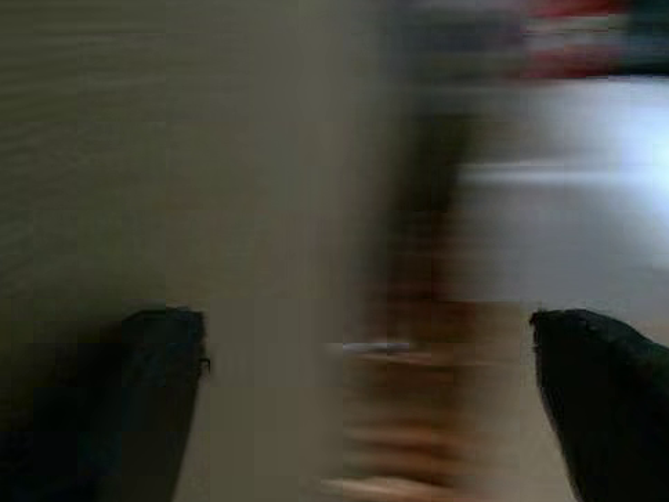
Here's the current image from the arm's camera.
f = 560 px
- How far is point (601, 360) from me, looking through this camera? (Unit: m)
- Point (601, 360) has a depth from the camera of 0.078 m.
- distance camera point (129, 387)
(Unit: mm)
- Point (129, 387) lies at roughly 69 mm from the camera.
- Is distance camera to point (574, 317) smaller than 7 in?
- Yes.
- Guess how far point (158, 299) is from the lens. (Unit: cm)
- In this image, the depth of point (158, 299) is roughly 10.3 cm.
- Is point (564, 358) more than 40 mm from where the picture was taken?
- Yes.
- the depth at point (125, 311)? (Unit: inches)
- From where the picture was taken, point (125, 311) is about 3.8 in away.
